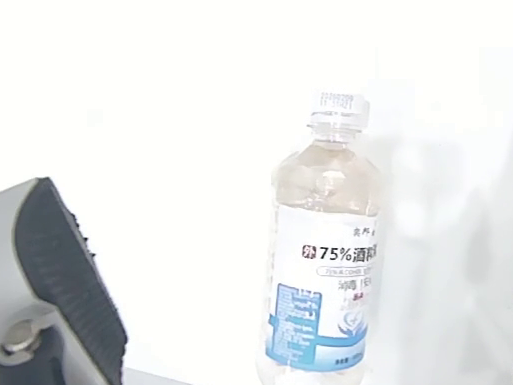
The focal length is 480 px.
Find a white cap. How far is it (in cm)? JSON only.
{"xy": [333, 108], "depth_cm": 26.2}
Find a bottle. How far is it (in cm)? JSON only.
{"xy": [324, 189], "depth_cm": 25.7}
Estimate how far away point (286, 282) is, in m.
0.267
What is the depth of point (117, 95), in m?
0.313
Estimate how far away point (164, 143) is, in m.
0.316
